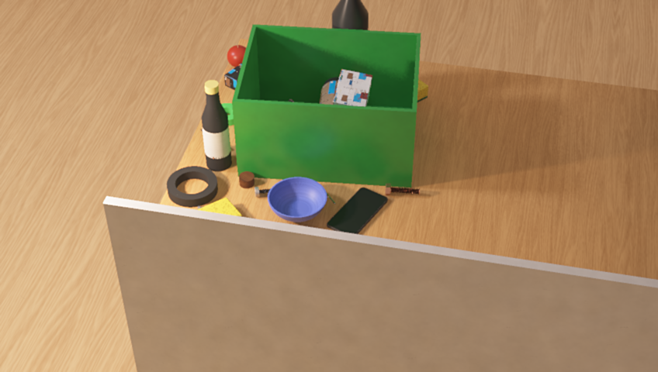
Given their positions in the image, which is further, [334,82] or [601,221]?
[334,82]

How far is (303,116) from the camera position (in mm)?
2296

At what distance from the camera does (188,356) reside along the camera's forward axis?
91.79 inches

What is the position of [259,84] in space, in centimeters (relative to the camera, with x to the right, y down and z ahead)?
(-17.2, -25.1, 261.5)

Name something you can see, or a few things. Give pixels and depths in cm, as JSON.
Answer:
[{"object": "bowl", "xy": [297, 198], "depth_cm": 237.2}, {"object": "phone", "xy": [357, 211], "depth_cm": 233.5}]

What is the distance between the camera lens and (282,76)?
2590 mm

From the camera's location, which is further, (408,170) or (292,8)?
(292,8)

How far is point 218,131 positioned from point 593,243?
2.825 ft

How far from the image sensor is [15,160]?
11.301 ft

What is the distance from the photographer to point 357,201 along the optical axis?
7.746 ft

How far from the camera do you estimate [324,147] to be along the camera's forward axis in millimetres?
2349

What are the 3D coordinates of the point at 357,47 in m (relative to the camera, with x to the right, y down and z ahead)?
(0.067, -0.330, 2.511)

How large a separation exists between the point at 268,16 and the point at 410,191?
73.54 inches

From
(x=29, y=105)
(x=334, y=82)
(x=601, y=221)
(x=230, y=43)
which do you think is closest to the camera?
(x=601, y=221)

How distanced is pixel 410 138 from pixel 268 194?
336 millimetres

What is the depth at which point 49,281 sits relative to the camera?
305.0cm

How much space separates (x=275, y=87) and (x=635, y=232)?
0.93 meters

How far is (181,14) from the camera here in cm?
408.2
